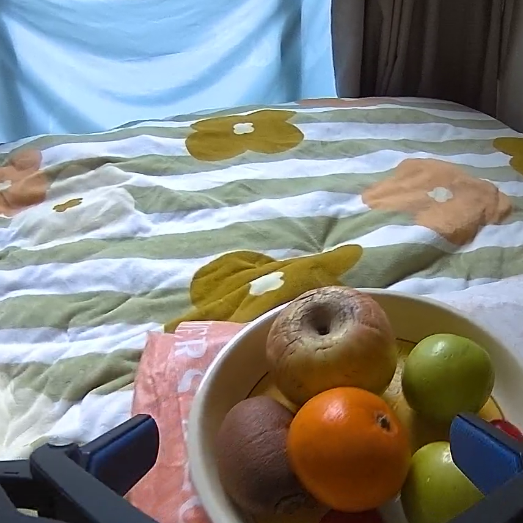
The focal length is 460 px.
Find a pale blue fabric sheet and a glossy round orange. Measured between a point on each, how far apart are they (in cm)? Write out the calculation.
Pale blue fabric sheet: pixel (157, 13), depth ~ 109.9 cm
Glossy round orange: pixel (348, 449), depth ~ 17.8 cm
Offset across the image ~ 106.5 cm
Depth offset = 109.9 - 17.8 = 92.1 cm
Total distance = sqrt(offset across the image**2 + depth offset**2) = sqrt(106.5**2 + 92.1**2) = 140.8 cm
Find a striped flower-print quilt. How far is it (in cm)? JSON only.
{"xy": [191, 208], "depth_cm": 78.4}
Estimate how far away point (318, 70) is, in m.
1.391
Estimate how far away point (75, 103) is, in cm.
119.6
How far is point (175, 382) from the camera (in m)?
0.272
